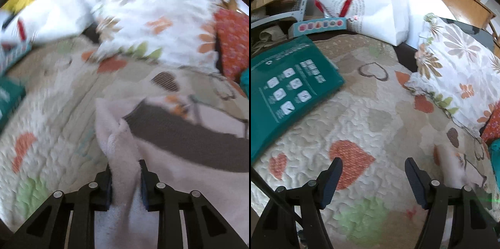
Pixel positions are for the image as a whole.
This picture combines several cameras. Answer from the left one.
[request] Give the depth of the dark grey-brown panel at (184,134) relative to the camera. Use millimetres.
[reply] 175
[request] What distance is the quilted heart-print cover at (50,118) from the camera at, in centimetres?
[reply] 21.0
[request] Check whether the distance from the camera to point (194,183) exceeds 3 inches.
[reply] Yep
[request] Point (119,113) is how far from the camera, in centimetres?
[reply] 21.2
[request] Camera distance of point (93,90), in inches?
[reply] 10.4
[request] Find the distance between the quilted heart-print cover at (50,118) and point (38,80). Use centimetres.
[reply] 22.9
